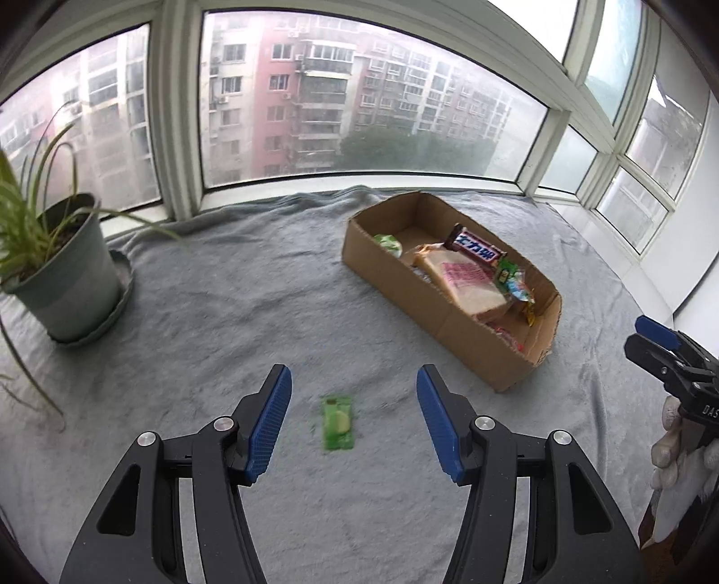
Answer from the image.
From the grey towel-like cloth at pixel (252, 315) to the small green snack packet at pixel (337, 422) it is 136 mm.
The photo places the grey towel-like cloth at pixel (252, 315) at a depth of 267 mm.
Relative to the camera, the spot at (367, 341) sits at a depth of 274 mm.
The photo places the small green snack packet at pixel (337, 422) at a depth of 211 mm.
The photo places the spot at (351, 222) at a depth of 294 mm.
